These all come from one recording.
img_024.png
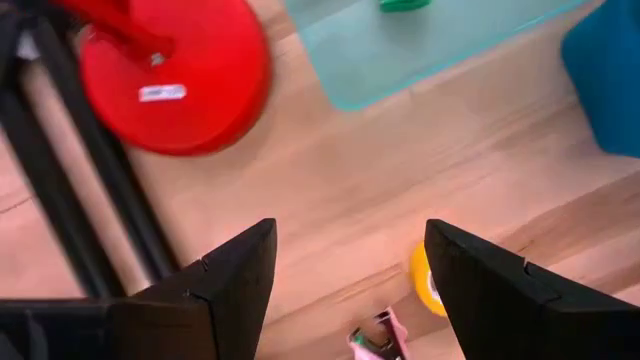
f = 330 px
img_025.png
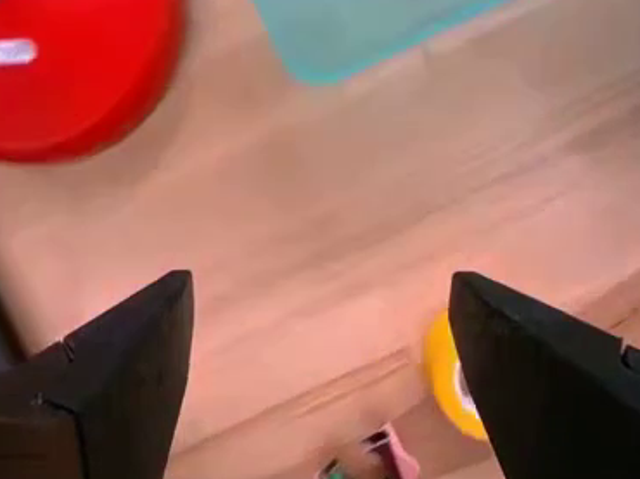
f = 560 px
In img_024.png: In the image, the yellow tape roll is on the right.
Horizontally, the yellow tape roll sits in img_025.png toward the right.
